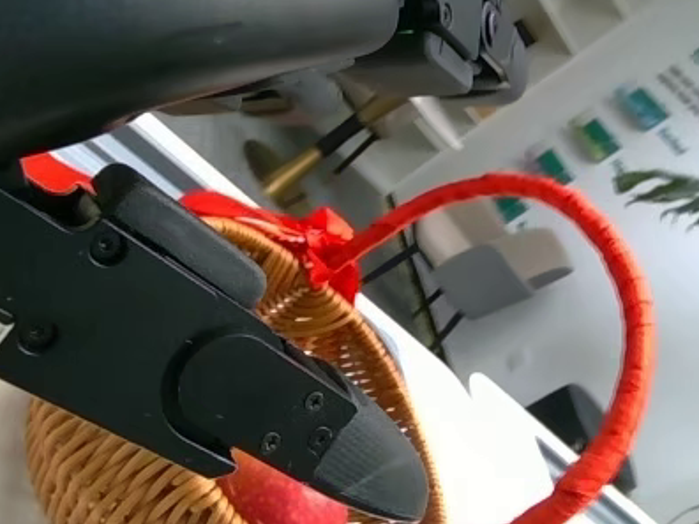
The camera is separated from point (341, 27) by 3 inches.
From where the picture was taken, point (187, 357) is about 4 inches away.
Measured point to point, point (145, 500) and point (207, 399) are 5 inches apart.
